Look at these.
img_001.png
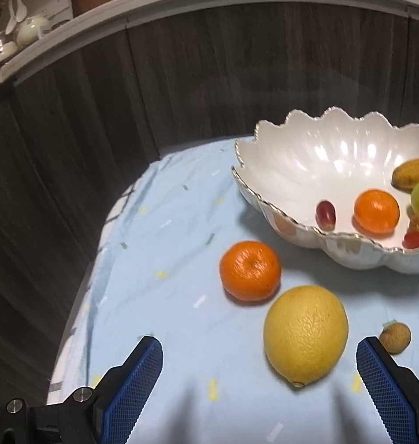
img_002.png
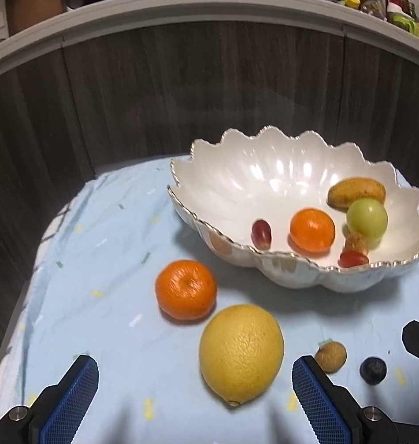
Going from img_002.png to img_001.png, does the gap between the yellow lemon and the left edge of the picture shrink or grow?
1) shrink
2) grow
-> 2
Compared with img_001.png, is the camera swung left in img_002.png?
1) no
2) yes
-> 1
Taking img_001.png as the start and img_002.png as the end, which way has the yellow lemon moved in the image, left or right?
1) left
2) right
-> 1
